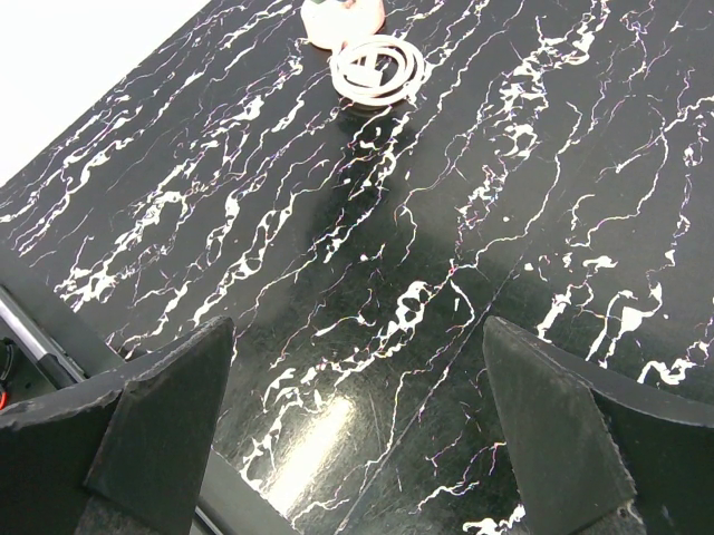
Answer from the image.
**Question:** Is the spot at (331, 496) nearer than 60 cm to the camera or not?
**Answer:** Yes

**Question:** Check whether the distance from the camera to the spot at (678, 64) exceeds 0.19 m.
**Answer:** Yes

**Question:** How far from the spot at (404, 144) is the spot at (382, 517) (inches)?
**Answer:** 12.9

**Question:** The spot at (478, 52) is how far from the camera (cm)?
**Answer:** 47.4

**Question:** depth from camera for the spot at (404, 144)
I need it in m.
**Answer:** 0.436

